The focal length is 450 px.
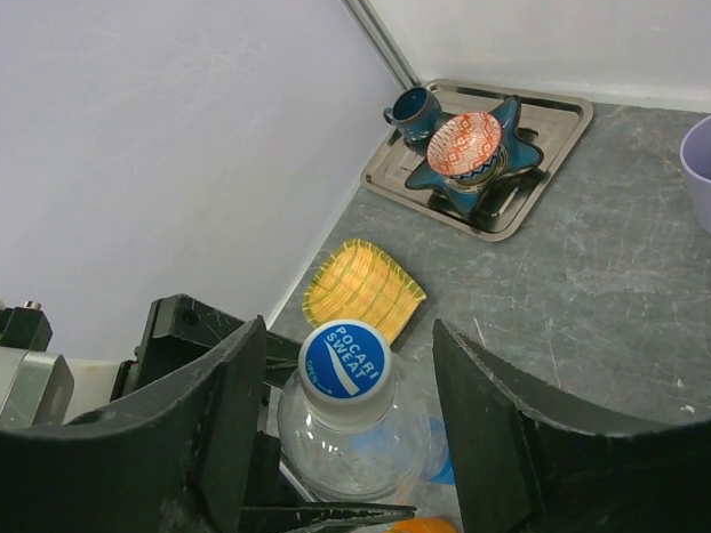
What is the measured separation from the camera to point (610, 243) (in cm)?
55.6

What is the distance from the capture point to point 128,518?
0.201 feet

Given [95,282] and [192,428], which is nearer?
[192,428]

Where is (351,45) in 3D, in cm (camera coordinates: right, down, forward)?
(-0.7, -41.2, 82.7)

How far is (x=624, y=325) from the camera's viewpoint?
1.667 feet

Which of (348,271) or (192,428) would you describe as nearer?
(192,428)

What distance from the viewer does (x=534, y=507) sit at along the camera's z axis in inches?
2.59

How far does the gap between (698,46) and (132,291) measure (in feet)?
2.79

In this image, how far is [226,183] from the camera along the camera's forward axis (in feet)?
2.50

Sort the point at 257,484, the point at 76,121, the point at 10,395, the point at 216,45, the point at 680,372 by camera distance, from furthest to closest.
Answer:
the point at 216,45, the point at 76,121, the point at 680,372, the point at 257,484, the point at 10,395

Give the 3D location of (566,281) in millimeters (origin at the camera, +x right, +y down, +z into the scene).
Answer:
(269, 19, 568)

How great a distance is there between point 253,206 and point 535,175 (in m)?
0.48

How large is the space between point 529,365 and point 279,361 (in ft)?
1.39

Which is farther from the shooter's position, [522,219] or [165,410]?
[522,219]

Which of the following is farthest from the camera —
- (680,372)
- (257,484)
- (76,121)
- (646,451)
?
(76,121)

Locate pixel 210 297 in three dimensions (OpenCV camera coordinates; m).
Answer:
(-0.265, 0.057, 0.820)

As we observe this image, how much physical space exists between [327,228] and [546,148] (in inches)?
16.46

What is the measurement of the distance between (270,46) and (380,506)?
728mm

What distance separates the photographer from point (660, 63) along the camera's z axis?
1.869 ft

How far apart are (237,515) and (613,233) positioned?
0.58m

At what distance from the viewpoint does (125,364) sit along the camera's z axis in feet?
0.64

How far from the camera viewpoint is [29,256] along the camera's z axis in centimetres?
61.4

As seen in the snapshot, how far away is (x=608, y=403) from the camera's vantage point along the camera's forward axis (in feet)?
1.59
